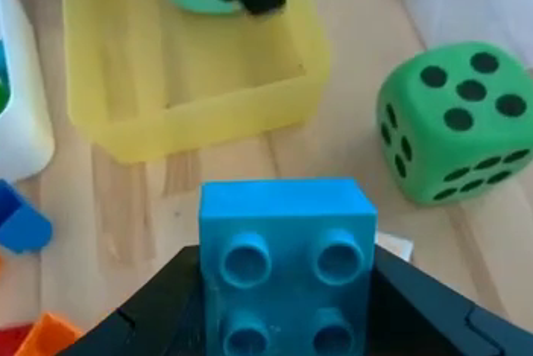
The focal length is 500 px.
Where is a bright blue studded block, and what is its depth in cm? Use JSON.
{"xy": [286, 228], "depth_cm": 8.7}
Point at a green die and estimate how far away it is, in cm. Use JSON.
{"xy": [459, 107], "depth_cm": 29.0}
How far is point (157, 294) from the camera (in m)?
0.081
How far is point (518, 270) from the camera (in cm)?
32.3
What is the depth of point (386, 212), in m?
0.351
